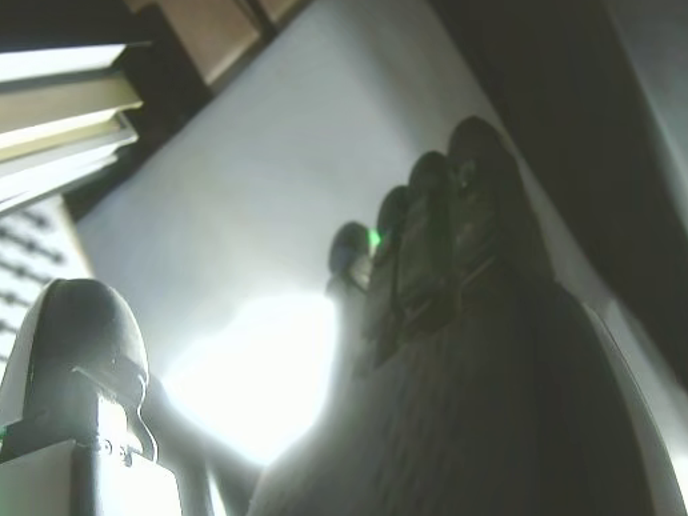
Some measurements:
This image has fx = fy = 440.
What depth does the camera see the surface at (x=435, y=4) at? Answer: 40.6 centimetres
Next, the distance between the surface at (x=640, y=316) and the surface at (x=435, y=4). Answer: 45.3 centimetres
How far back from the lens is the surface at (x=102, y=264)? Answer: 56.4 centimetres
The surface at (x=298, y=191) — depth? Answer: 40.9 centimetres
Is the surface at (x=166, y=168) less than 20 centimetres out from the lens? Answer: No
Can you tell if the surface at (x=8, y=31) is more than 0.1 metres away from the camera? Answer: Yes
